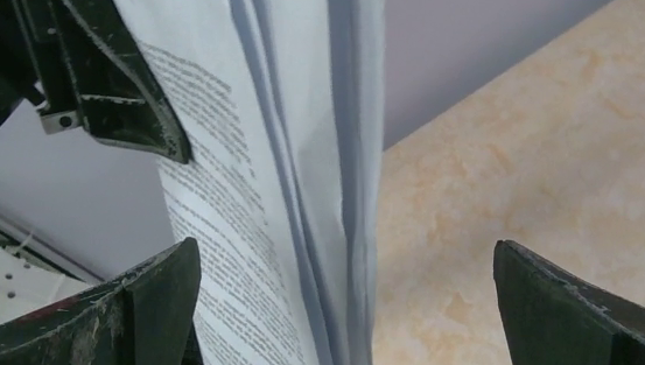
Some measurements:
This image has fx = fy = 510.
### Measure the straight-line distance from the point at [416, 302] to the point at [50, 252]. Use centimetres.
62.0

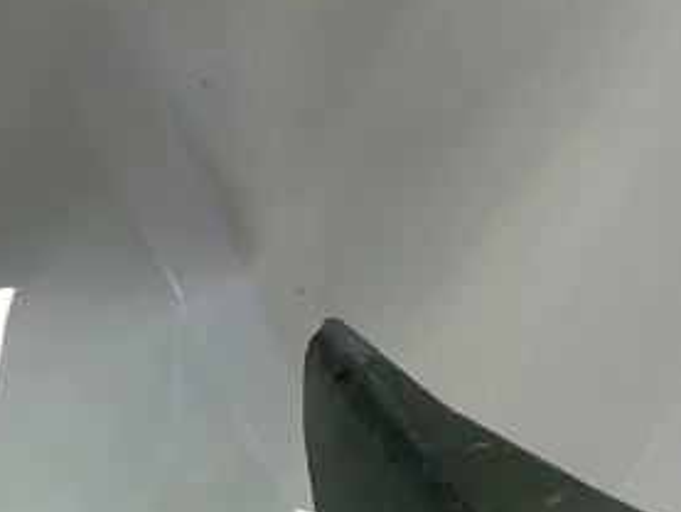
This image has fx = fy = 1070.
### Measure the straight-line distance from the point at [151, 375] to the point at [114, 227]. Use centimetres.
2.7

